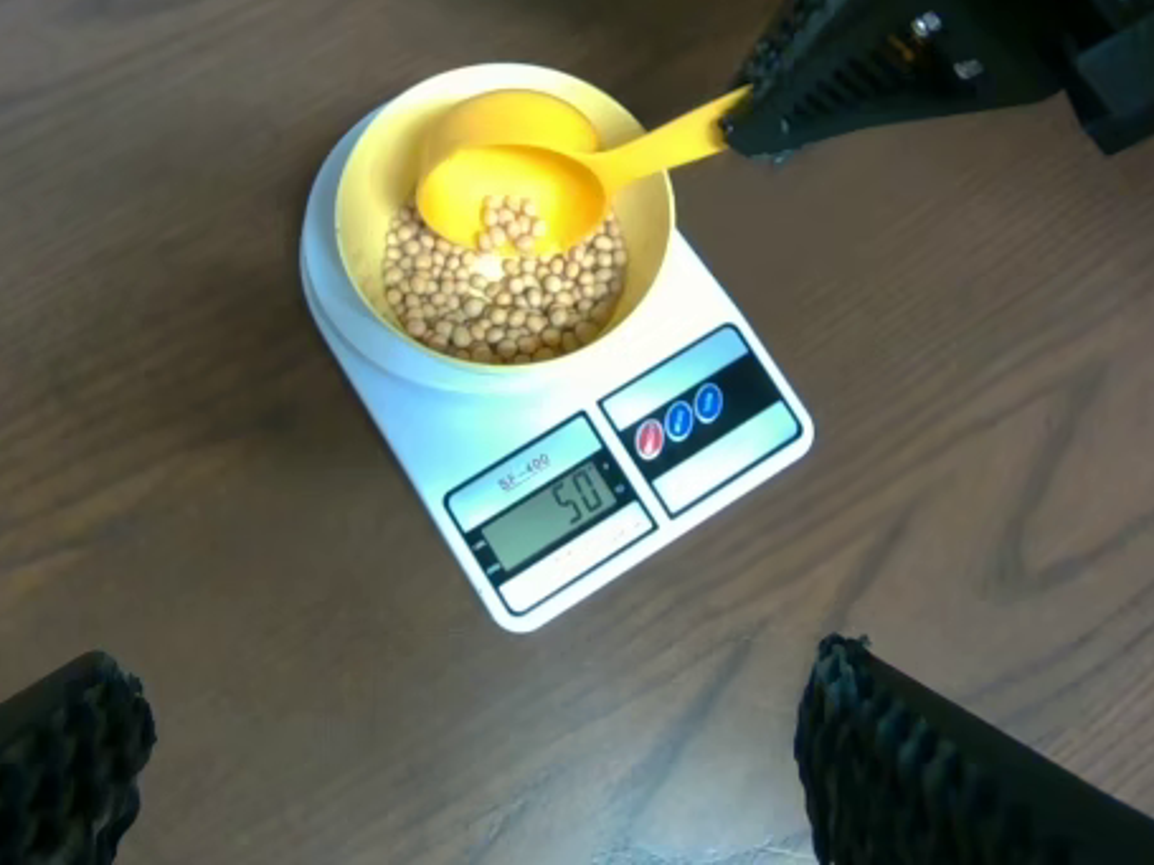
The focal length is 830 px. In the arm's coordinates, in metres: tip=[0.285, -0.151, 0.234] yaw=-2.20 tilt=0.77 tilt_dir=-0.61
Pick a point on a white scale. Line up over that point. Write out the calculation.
White scale: at (566, 470)
Spot straight below the gripper: (478, 688)
Offset right in the picture: about 0.034 m
Offset up in the picture: about 0.083 m
Picture right, in the arm's axes = (cos(yaw), sin(yaw)) = (cos(-2.20), sin(-2.20)) = (-0.589, -0.808)
Picture up, in the arm's axes = (-sin(yaw), cos(yaw)) = (0.808, -0.589)
Move = offset right * picture right + offset up * picture up = 0.034 * (-0.589, -0.808) + 0.083 * (0.808, -0.589) = (0.047, -0.076) m
Goal = tip + move = (0.285, -0.151) + (0.047, -0.076) = (0.332, -0.227) m
Distance to move = sqrt(0.047^2 + (-0.076)^2) = 0.089 m
Already lined up (within 0.02 m)? 0.089 >= 0.02, so no
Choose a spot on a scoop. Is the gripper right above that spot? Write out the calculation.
Scoop: at (511, 145)
Spot straight below the gripper: (478, 688)
Offset right in the picture: about 0.009 m
Offset up in the picture: about 0.164 m
Picture right, in the arm's axes = (cos(yaw), sin(yaw)) = (cos(-2.20), sin(-2.20)) = (-0.589, -0.808)
Picture up, in the arm's axes = (-sin(yaw), cos(yaw)) = (0.808, -0.589)
Move = offset right * picture right + offset up * picture up = 0.009 * (-0.589, -0.808) + 0.164 * (0.808, -0.589) = (0.127, -0.104) m
Goal = tip + move = (0.285, -0.151) + (0.127, -0.104) = (0.412, -0.255) m
Distance to move = sqrt(0.127^2 + (-0.104)^2) = 0.164 m
Lined up (within 0.02 m)? 0.164 >= 0.02, so no
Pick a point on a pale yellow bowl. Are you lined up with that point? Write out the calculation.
Pale yellow bowl: at (381, 168)
Spot straight below the gripper: (478, 688)
Offset right in the picture: about -0.038 m
Offset up in the picture: about 0.185 m
Picture right, in the arm's axes = (cos(yaw), sin(yaw)) = (cos(-2.20), sin(-2.20)) = (-0.589, -0.808)
Picture up, in the arm's axes = (-sin(yaw), cos(yaw)) = (0.808, -0.589)
Move = offset right * picture right + offset up * picture up = -0.038 * (-0.589, -0.808) + 0.185 * (0.808, -0.589) = (0.172, -0.078) m
Goal = tip + move = (0.285, -0.151) + (0.172, -0.078) = (0.457, -0.229) m
Distance to move = sqrt(0.172^2 + (-0.078)^2) = 0.189 m
Lined up (within 0.02 m)? 0.189 >= 0.02, so no
